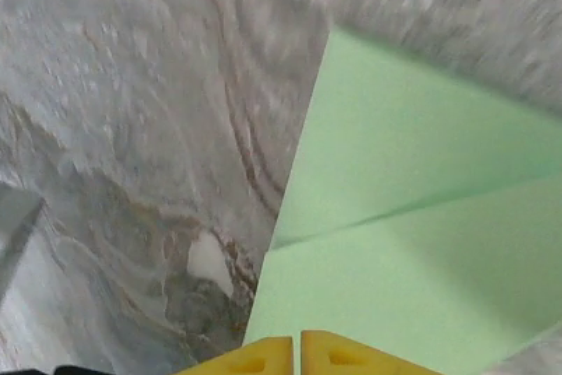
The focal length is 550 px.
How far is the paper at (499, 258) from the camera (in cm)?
10.9
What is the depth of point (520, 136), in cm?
10.2
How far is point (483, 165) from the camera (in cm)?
10.8
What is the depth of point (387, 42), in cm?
12.3
